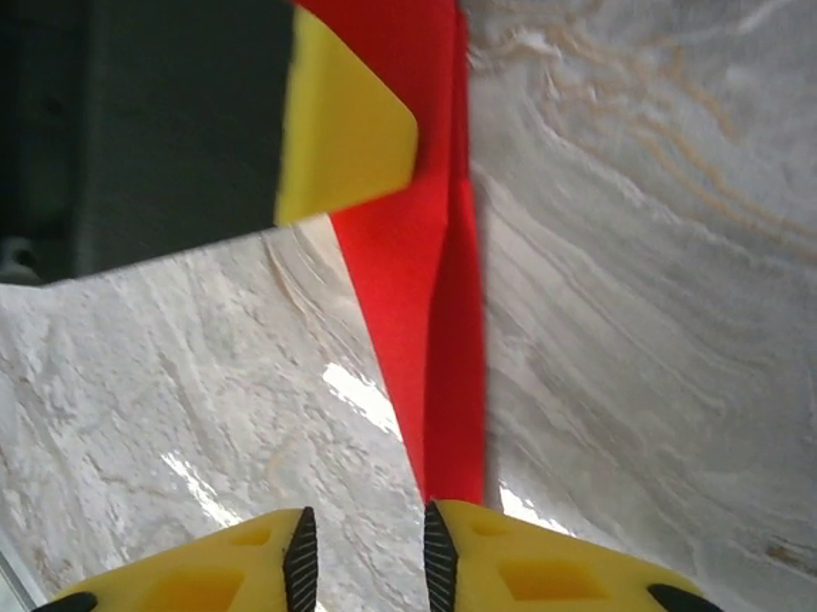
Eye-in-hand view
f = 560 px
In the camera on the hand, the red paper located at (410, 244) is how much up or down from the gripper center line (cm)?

up: 3.2cm

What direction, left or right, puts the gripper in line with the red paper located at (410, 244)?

right

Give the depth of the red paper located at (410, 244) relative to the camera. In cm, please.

13.2cm

